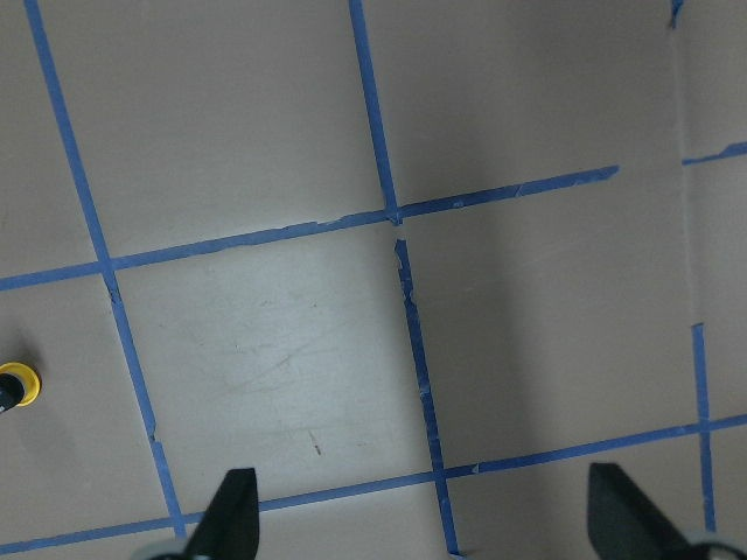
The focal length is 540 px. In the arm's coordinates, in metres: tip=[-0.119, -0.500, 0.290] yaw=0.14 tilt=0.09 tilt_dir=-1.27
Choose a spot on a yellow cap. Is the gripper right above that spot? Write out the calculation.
Yellow cap: at (32, 384)
Where the gripper would land: (385, 280)
Gap right in the image: about -0.303 m
Gap up in the image: about -0.084 m
Image right, in the arm's axes = (cos(yaw), sin(yaw)) = (cos(0.14), sin(0.14)) = (0.990, 0.140)
Image up, in the arm's axes = (-sin(yaw), cos(yaw)) = (-0.140, 0.990)
Move = gap right * image right + gap up * image up = -0.303 * (0.990, 0.140) + (-0.084) * (-0.140, 0.990) = (-0.288, -0.126) m
Goal = tip + move = (-0.119, -0.500) + (-0.288, -0.126) = (-0.407, -0.626) m
Distance to move = sqrt((-0.288)^2 + (-0.126)^2) = 0.314 m
Lined up (within 0.02 m)? 0.314 >= 0.02, so no
